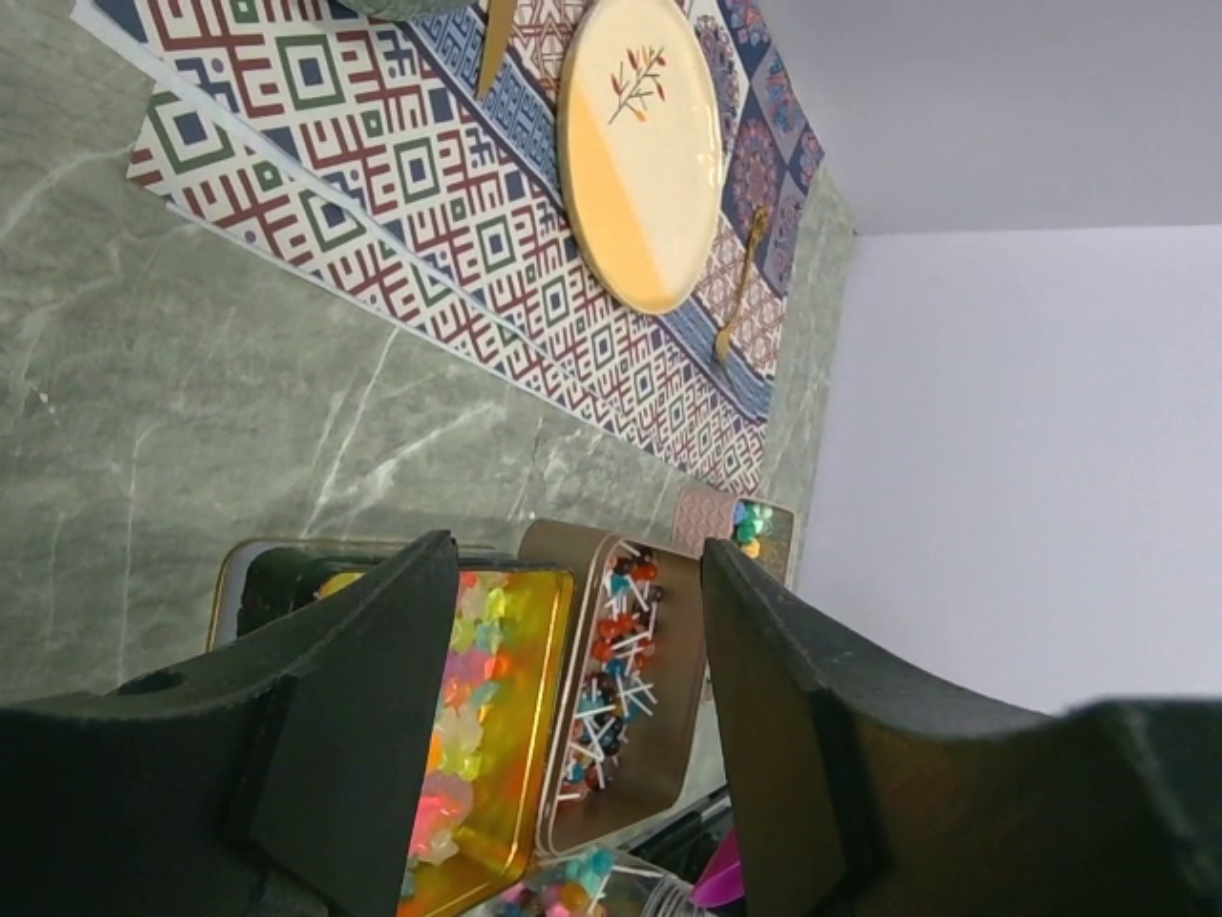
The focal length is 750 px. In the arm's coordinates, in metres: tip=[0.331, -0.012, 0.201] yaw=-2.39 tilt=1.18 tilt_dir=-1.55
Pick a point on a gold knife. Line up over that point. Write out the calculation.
Gold knife: pixel (493, 42)
Where the gripper would land: (113, 475)
Error right in the image: about 0.182 m
Error up in the image: about 0.199 m
Image right, in the arm's axes = (cos(yaw), sin(yaw)) = (cos(-2.39), sin(-2.39)) = (-0.731, -0.683)
Image up, in the arm's axes = (-sin(yaw), cos(yaw)) = (0.683, -0.731)
Move = error right * image right + error up * image up = 0.182 * (-0.731, -0.683) + 0.199 * (0.683, -0.731) = (0.003, -0.270) m
Target = tip + move = (0.331, -0.012) + (0.003, -0.270) = (0.334, -0.282) m
Distance to move = sqrt(0.003^2 + (-0.270)^2) = 0.270 m
Already lined up (within 0.02 m)? 0.270 >= 0.02, so no
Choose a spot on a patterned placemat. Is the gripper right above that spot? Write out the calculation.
Patterned placemat: pixel (325, 132)
Where the gripper would land: (113, 475)
Error right in the image: about 0.085 m
Error up in the image: about 0.132 m
Image right, in the arm's axes = (cos(yaw), sin(yaw)) = (cos(-2.39), sin(-2.39)) = (-0.731, -0.683)
Image up, in the arm's axes = (-sin(yaw), cos(yaw)) = (0.683, -0.731)
Move = error right * image right + error up * image up = 0.085 * (-0.731, -0.683) + 0.132 * (0.683, -0.731) = (0.028, -0.155) m
Target = tip + move = (0.331, -0.012) + (0.028, -0.155) = (0.359, -0.167) m
Distance to move = sqrt(0.028^2 + (-0.155)^2) = 0.158 m
Lined up (within 0.02 m)? 0.158 >= 0.02, so no
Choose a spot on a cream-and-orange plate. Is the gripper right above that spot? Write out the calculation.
Cream-and-orange plate: pixel (638, 104)
Where the gripper would land: (113, 475)
Error right in the image: about 0.316 m
Error up in the image: about 0.207 m
Image right, in the arm's axes = (cos(yaw), sin(yaw)) = (cos(-2.39), sin(-2.39)) = (-0.731, -0.683)
Image up, in the arm's axes = (-sin(yaw), cos(yaw)) = (0.683, -0.731)
Move = error right * image right + error up * image up = 0.316 * (-0.731, -0.683) + 0.207 * (0.683, -0.731) = (-0.090, -0.367) m
Target = tip + move = (0.331, -0.012) + (-0.090, -0.367) = (0.241, -0.379) m
Distance to move = sqrt((-0.090)^2 + (-0.367)^2) = 0.378 m
Lined up (within 0.02 m)? 0.378 >= 0.02, so no
